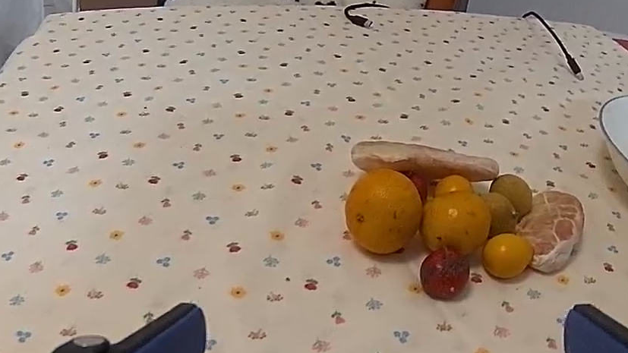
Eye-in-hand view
If the photo is cropped starting at the lower edge, would the small red fruit at (443, 272) be removed before the long peeled segment? Format: JSON
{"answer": "yes"}
Should someone behind the camera, looking the same way, grab the small red fruit at (443, 272) with their left or right hand to avoid reaching across their body? Format: JSON
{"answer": "right"}
